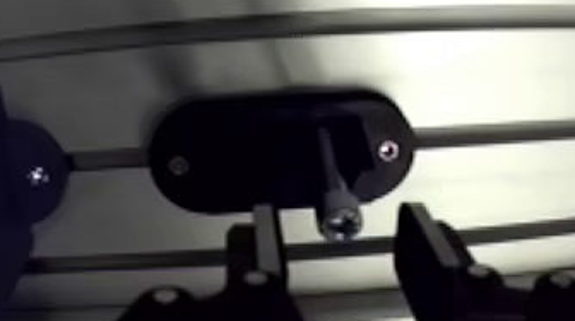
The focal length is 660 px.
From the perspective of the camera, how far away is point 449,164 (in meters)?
0.27

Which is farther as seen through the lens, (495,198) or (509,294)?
(495,198)

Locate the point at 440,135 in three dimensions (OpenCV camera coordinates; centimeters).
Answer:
(6.5, -1.0, 27.3)

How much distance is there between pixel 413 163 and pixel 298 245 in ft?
0.21

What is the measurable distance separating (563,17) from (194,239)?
0.603ft

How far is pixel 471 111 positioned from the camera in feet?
0.86

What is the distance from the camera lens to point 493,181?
0.913ft

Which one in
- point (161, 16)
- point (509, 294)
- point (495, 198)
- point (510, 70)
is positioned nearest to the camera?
point (509, 294)

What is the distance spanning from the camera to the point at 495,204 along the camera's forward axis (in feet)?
0.93

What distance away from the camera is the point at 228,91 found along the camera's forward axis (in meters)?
0.25

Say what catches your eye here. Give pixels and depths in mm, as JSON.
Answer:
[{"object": "black oval holder", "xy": [247, 152], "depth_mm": 247}]

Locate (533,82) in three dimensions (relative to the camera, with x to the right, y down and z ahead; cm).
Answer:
(10.3, -3.2, 26.0)

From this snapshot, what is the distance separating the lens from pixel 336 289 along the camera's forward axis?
295 mm

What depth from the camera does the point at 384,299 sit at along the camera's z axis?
29.5 centimetres

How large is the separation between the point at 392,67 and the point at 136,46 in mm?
99

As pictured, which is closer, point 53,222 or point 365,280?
point 53,222

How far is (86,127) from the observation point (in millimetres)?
252

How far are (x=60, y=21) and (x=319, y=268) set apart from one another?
15.3 centimetres
